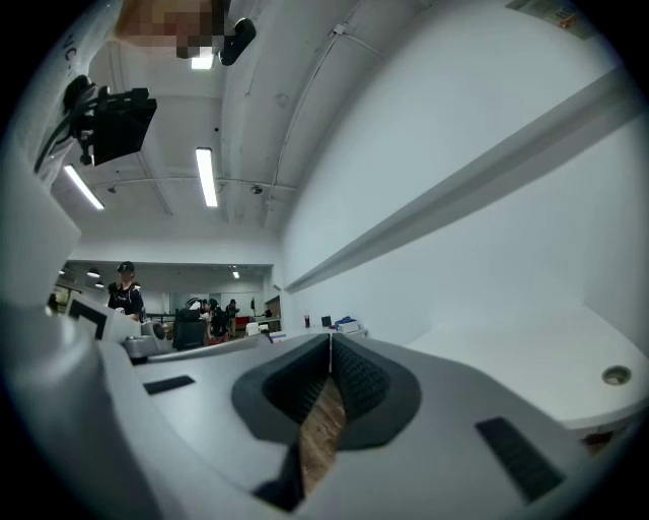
nearer to lens (the point at column 232, row 152 / the point at column 289, row 133):
The point at column 289, row 133
camera-to-point at column 443, row 241 distance:
0.72 m
distance camera to the point at column 397, row 226:
1.00 m
